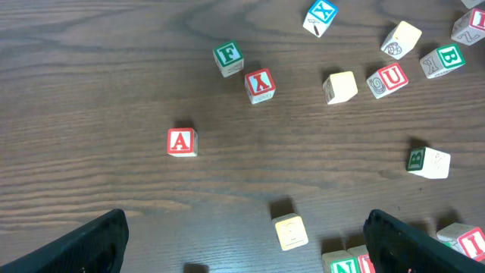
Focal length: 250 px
Suppose the image is mirrored top-to-bottom; is the green-faced cube located at x=228, y=54 then positioned higher in it than the red-lettered cube located at x=183, y=148?
=> no
If the gripper must avoid moving toward the red-lettered cube located at x=183, y=148, should it shift right or left in the camera image?
=> right
